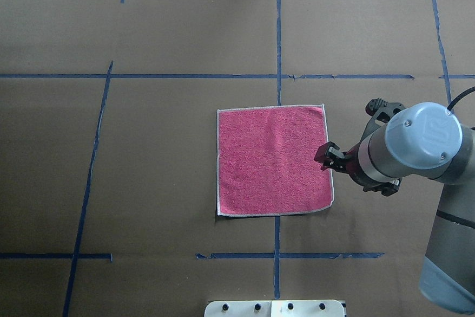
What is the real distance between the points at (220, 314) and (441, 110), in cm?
54.9
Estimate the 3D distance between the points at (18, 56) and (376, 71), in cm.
85.8
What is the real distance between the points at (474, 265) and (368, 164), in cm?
17.7
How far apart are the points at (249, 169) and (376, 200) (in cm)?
27.6
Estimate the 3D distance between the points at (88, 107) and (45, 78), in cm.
13.8
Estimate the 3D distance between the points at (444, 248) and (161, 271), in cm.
53.5
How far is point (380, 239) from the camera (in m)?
0.767
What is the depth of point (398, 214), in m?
0.789
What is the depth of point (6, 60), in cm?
90.4
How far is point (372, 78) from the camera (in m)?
0.898
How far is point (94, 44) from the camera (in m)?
0.930
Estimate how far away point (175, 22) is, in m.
0.948
